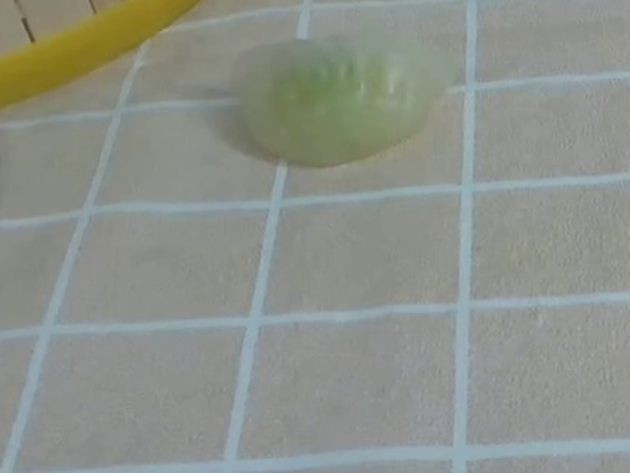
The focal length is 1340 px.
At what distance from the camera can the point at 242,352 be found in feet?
0.99

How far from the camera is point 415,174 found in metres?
0.33

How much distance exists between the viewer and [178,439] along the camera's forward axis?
0.29 m

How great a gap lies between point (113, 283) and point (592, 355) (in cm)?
11.6

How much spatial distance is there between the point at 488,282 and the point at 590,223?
29 mm

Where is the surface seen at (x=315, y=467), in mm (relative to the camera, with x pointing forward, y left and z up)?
(274, 0, -47)

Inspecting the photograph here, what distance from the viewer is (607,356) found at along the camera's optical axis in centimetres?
27.9

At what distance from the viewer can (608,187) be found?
12.45 inches

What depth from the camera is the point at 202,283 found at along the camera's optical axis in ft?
1.05

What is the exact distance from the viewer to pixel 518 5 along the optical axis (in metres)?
0.38

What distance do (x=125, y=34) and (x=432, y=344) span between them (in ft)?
0.50

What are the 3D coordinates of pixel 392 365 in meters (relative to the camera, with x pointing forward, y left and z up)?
(0.290, -0.017, -0.028)

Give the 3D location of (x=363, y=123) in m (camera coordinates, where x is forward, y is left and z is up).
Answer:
(0.335, -0.012, 0.028)

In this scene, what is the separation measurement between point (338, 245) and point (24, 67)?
4.64 inches

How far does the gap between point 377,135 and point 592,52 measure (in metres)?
0.07

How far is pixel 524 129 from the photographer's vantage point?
33.8 cm

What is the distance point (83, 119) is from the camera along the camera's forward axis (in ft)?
1.23

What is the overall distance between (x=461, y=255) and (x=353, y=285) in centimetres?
2.6
